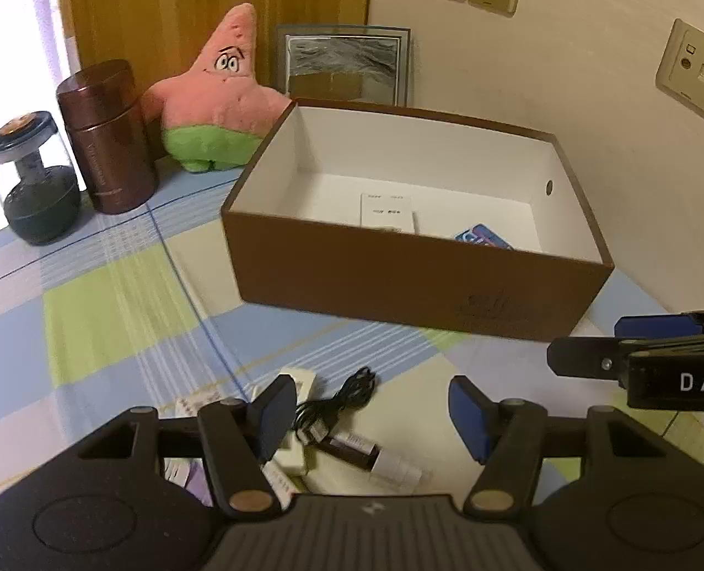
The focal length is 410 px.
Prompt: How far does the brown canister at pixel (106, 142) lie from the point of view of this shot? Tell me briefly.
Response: 42.7 centimetres, roughly.

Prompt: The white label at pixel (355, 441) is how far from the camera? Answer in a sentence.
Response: It's 29.5 centimetres away.

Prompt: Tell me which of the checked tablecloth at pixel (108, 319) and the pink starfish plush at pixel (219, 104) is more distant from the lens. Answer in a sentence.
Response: The pink starfish plush lies farther out.

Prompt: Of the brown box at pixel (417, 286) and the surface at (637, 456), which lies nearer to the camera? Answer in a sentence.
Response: That's the surface at (637, 456).

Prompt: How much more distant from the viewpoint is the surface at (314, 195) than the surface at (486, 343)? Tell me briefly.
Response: by 14.0 centimetres

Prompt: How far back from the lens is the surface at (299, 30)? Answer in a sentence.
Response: I'd say 55.7 centimetres.

